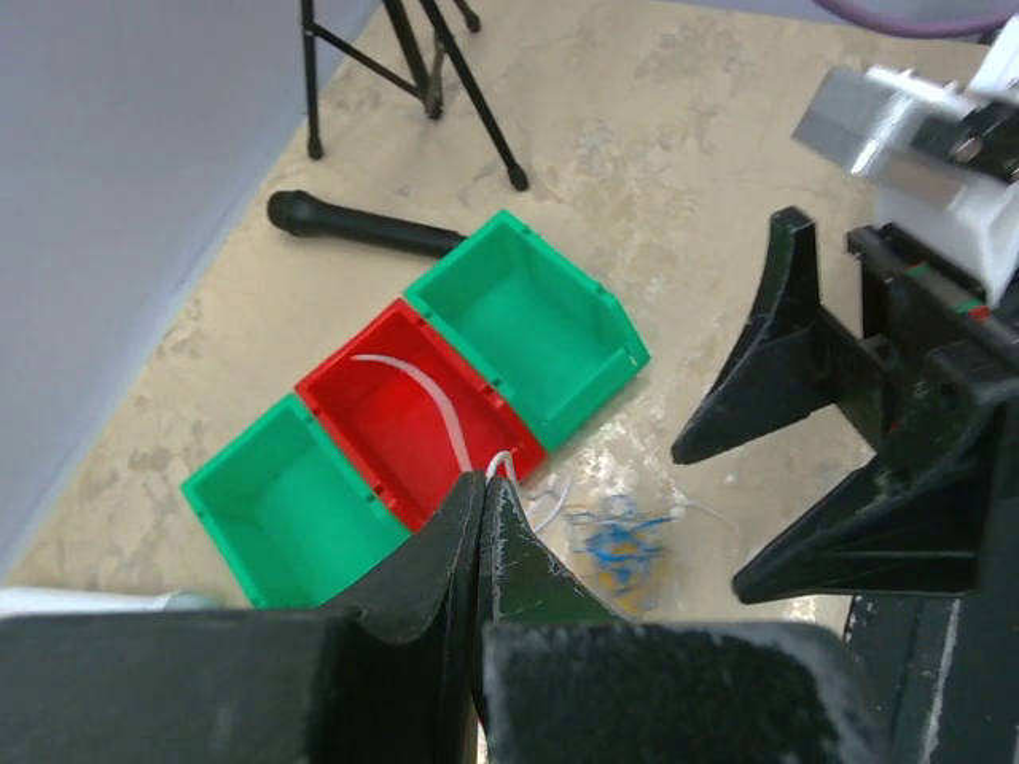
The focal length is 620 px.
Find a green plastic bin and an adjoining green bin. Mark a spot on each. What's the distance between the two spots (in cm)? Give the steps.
Green plastic bin: pixel (295, 521), depth ≈ 55.5 cm
Adjoining green bin: pixel (535, 325), depth ≈ 58.5 cm
Difference across the image ≈ 28.1 cm
Depth difference = 58.5 - 55.5 = 3.0 cm
Straight-line distance = sqrt(difference across the image^2 + depth difference^2) = sqrt(28.1^2 + 3.0^2) = 28.3 cm
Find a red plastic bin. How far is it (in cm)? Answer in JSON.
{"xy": [376, 413], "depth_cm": 58.0}
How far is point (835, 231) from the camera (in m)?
0.570
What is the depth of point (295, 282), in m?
0.658
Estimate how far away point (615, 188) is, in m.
0.630
